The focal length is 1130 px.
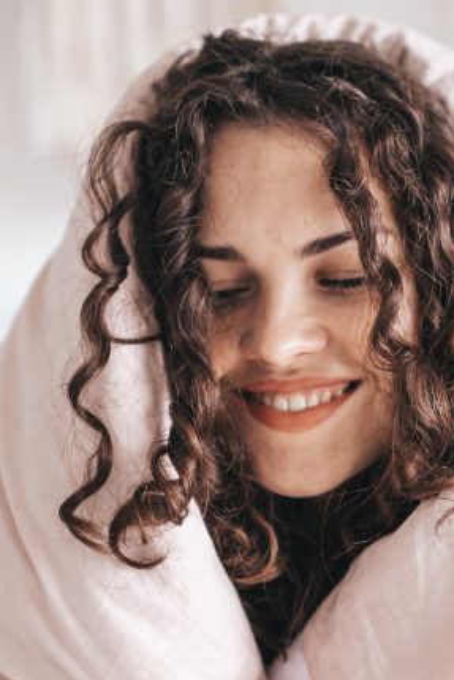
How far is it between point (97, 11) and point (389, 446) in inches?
33.7

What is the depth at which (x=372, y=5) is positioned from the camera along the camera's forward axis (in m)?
1.55

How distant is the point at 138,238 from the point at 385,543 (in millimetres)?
277

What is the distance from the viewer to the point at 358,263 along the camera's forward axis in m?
0.79

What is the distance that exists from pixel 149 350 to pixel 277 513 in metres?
0.24

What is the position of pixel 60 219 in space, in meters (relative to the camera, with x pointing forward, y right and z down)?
(1.62, -0.23, -0.17)

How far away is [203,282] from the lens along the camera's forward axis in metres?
0.79

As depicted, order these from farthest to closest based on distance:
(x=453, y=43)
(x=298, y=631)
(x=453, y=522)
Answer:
(x=453, y=43) → (x=298, y=631) → (x=453, y=522)

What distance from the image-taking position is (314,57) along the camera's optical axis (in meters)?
0.85

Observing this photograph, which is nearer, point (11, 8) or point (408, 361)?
point (408, 361)

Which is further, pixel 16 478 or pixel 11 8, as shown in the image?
pixel 11 8

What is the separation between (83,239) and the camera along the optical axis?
2.67 feet

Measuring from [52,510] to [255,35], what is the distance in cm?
41

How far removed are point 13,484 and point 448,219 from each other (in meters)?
0.36

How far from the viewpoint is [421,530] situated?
0.76 meters

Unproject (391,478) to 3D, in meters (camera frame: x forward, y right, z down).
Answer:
(0.82, 0.12, 0.10)

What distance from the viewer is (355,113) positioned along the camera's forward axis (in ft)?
2.64

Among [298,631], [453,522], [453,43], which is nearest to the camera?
[453,522]

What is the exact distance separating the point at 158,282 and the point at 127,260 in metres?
0.03

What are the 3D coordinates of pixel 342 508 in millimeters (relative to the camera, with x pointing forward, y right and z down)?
(927, 95, 139)

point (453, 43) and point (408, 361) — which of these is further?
point (453, 43)

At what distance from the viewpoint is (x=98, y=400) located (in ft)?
2.50

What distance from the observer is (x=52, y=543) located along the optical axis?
0.77m
